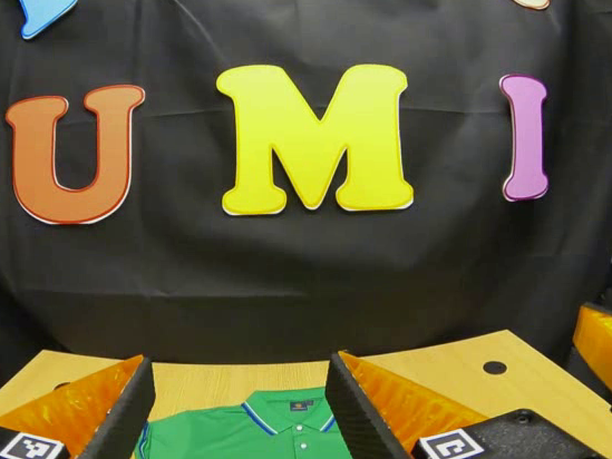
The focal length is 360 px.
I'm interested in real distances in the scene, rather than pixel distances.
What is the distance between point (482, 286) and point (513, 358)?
0.196 metres

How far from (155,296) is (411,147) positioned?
584 millimetres

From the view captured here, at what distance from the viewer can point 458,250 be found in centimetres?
68.5

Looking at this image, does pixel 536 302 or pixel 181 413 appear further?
pixel 536 302

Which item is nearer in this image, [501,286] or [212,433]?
[212,433]

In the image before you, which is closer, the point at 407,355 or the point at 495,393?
the point at 495,393

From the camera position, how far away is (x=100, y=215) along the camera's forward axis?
571 millimetres

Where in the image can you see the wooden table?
(527, 390)

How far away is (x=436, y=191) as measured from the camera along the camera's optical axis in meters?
0.669

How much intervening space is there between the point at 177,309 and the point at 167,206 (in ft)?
0.714

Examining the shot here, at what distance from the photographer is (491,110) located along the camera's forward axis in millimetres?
648

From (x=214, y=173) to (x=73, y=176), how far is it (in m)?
0.274

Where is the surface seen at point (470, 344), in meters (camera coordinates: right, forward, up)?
(0.381, 0.707, -0.291)

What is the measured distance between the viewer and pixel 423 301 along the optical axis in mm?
697

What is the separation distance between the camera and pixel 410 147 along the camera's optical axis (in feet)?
2.159

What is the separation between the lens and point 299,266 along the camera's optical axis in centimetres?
64.4

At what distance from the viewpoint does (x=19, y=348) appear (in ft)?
1.870

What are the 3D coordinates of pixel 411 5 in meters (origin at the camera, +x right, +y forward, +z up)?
(0.264, 0.624, 0.556)
